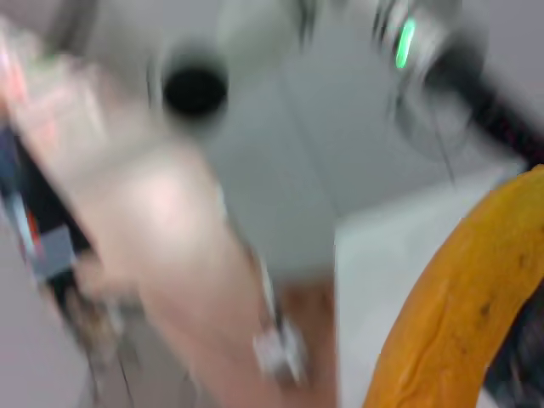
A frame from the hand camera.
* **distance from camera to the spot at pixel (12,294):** 1.442 metres
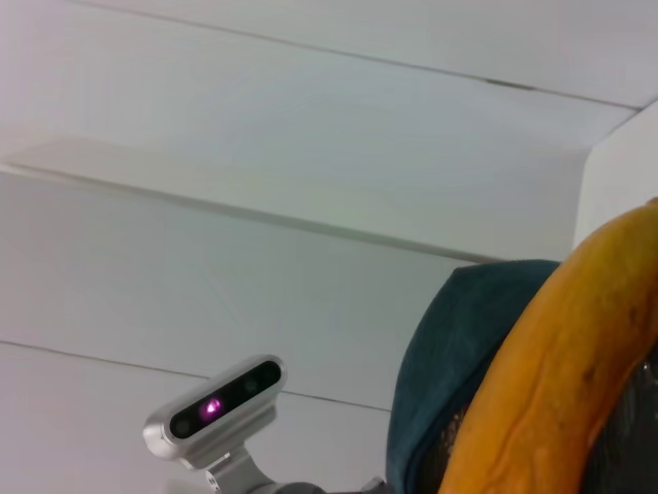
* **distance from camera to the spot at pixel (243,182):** 1.082 metres
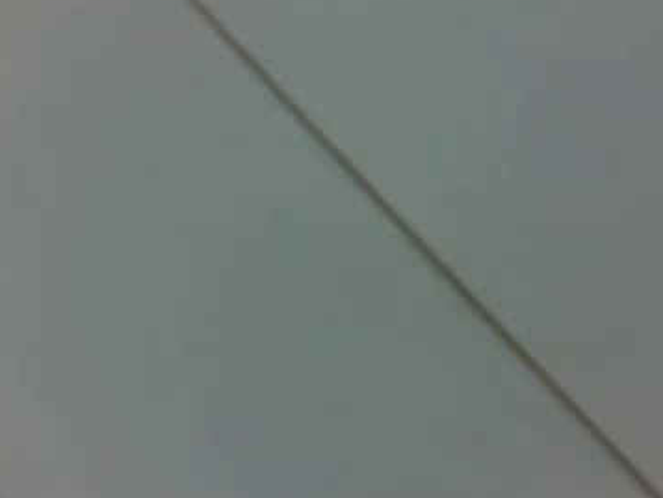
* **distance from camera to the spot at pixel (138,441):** 0.599 metres
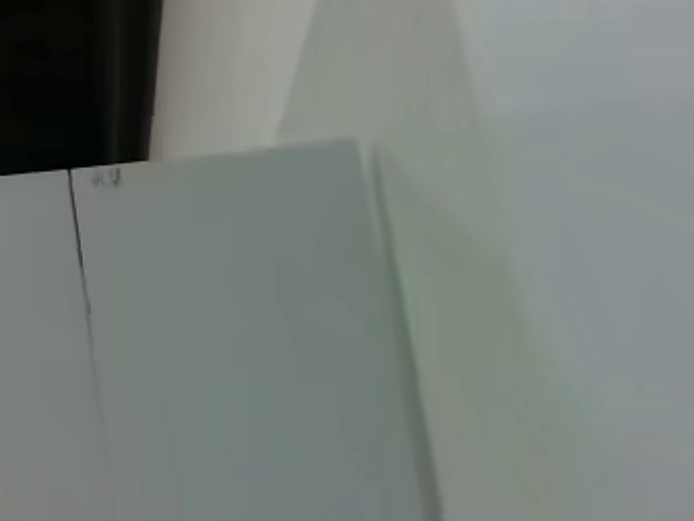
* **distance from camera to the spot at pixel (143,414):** 1.457 metres
